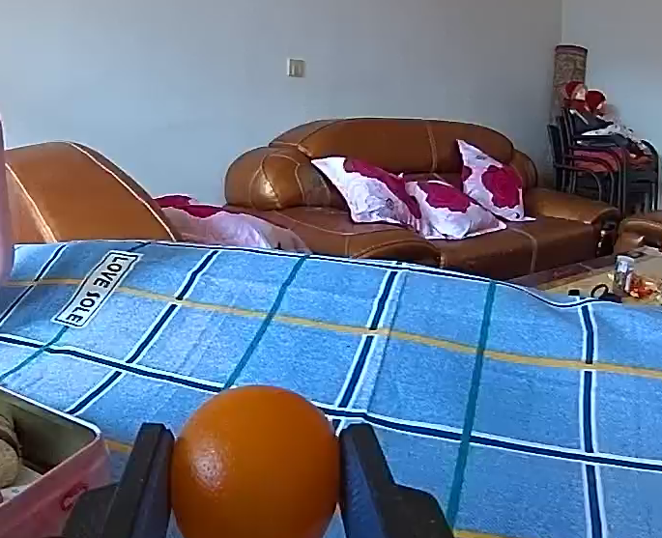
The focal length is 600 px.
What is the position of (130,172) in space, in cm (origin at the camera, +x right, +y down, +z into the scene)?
(-85.4, -42.3, 243.4)

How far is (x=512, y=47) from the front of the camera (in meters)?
3.844

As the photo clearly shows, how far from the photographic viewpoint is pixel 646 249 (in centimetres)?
285.6

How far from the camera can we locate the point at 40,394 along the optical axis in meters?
0.355

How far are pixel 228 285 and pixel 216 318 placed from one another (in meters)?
0.039

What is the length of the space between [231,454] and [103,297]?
398mm

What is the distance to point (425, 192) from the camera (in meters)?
2.653

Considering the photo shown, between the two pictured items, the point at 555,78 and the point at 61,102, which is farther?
the point at 555,78

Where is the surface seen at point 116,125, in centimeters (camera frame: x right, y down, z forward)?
(-89.5, -61.9, 234.7)

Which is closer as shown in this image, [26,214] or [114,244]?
[114,244]

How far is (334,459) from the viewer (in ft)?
0.368

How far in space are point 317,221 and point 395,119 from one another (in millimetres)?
1101

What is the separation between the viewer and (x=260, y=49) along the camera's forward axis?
268.9 centimetres

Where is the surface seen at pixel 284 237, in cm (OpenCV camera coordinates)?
(-13.6, -9.4, 174.8)

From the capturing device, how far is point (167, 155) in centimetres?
252.7

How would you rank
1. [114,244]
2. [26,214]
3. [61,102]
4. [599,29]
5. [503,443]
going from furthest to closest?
[599,29] → [61,102] → [26,214] → [114,244] → [503,443]

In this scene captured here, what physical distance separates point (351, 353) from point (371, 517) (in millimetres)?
312

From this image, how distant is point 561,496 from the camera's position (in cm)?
28.5

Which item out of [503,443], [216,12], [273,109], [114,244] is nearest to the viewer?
[503,443]

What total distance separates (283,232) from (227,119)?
3.725 feet

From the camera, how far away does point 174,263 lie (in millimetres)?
496

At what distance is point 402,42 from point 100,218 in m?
2.547

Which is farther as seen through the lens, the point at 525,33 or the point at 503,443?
the point at 525,33
